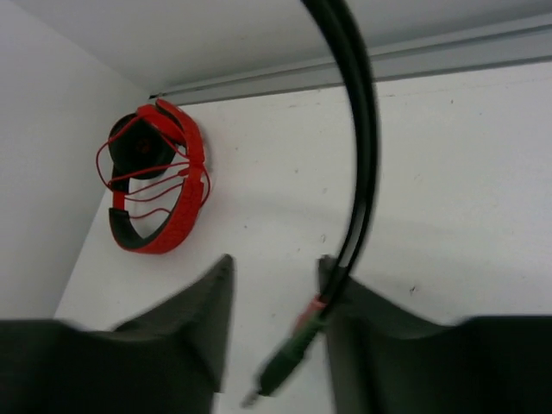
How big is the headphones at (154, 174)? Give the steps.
True size: about 18.2 cm
Endpoints: (139, 107), (171, 249)
Size in the image = sqrt((171 - 139)^2 + (249 - 107)^2) = 146 px
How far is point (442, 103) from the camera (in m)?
0.278
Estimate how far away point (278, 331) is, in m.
0.300
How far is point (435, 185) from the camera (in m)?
0.261
